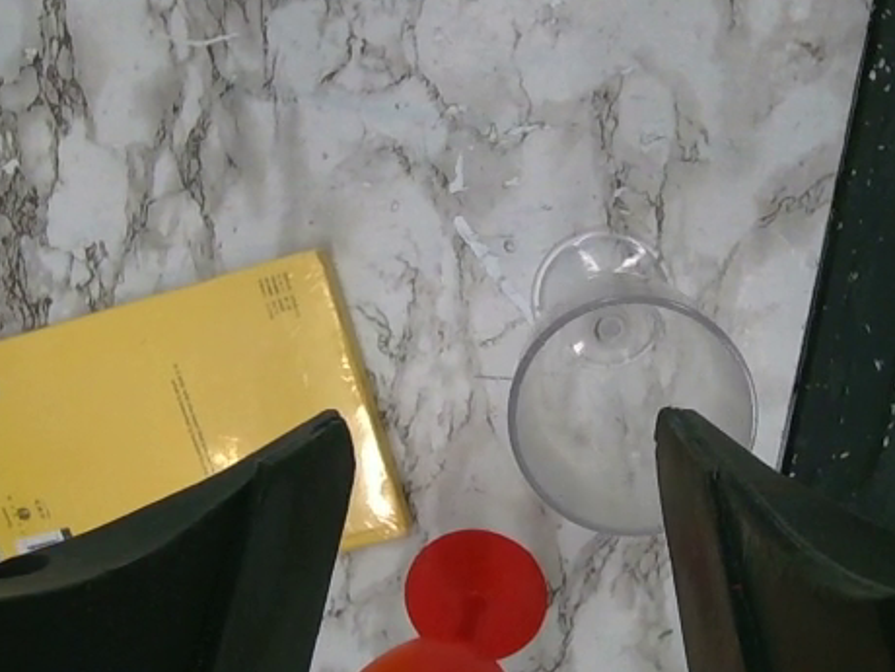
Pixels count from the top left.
- how much distance between gripper fingers and the yellow book near (80, 419)
A rough figure will do. Write numbers in words.
- thirty-two centimetres
